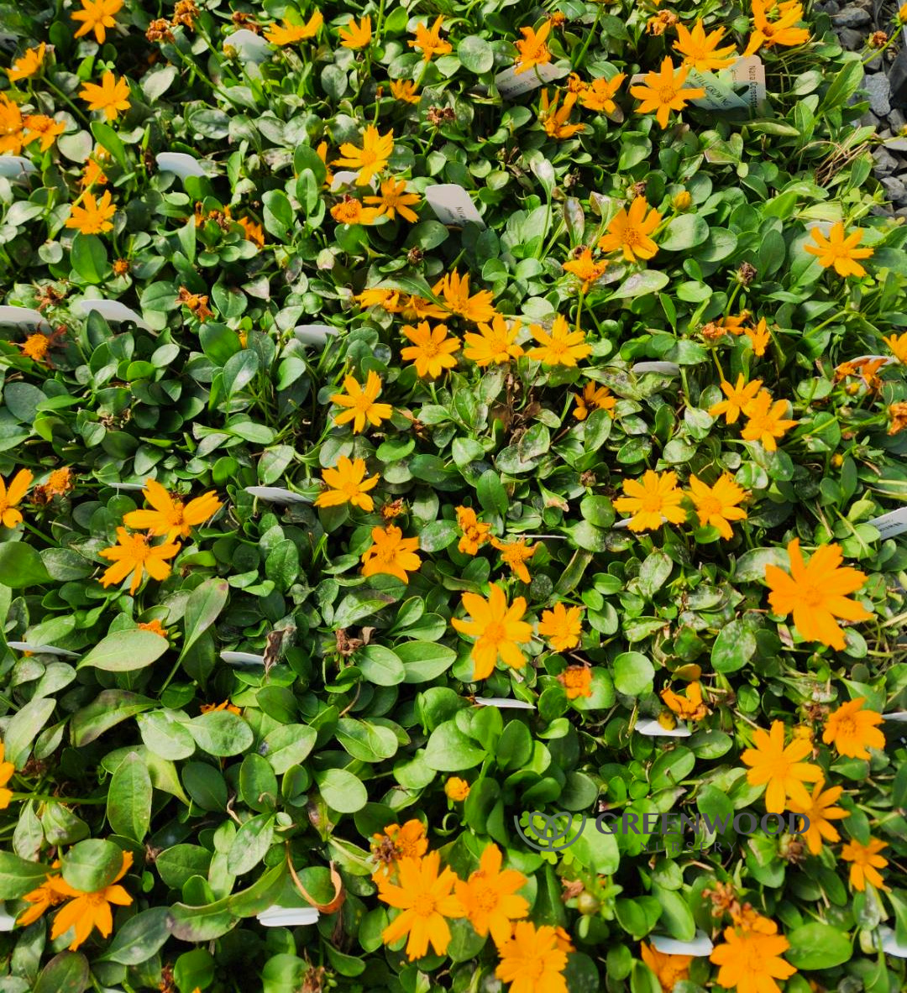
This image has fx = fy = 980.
shallower of the orange flower at (816,594) and the point at (303,488):
The orange flower at (816,594).
shallower of the green leaf at (125,650) and the white plastic plant tag at (110,310):
The green leaf.
shallower of the point at (46,848) and the point at (752,91):
The point at (46,848).
the point at (86,452) depth value:
44.2 cm.
estimated 3D distance, the orange flower at (816,594) to the point at (303,488):
21.0 cm.
